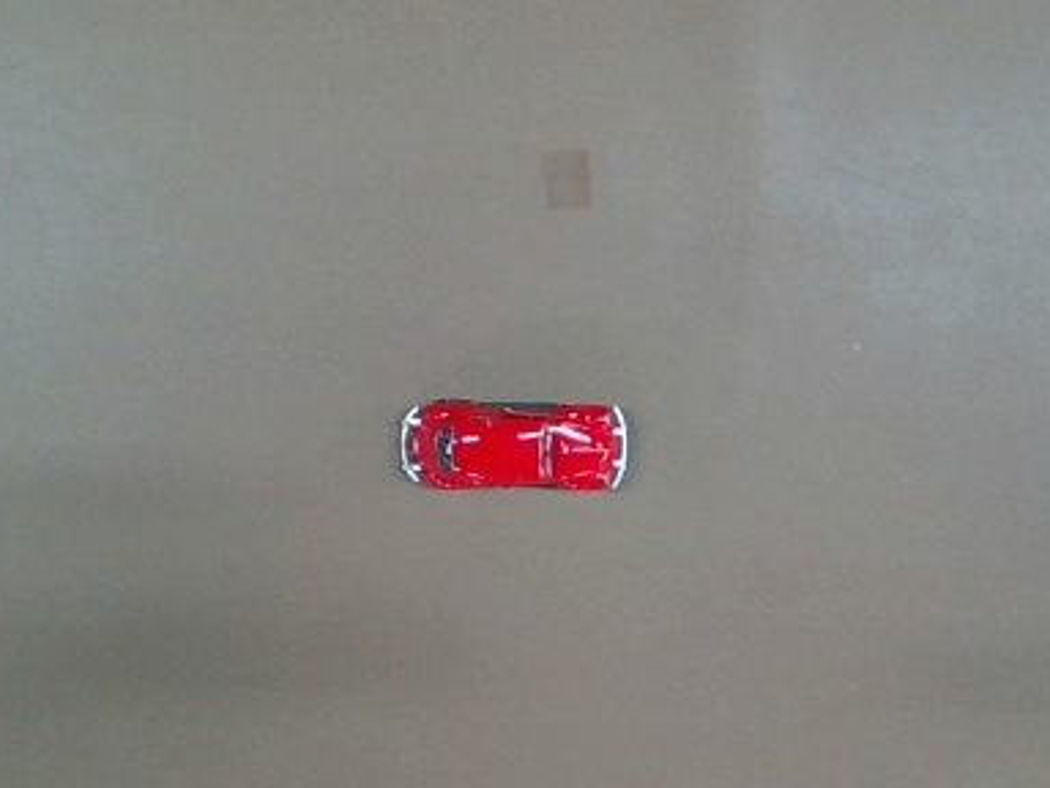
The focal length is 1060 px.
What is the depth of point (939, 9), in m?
0.551
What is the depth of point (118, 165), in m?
0.538
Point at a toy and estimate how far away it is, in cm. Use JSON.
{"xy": [512, 447], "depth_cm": 54.0}
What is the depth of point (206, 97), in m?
0.536
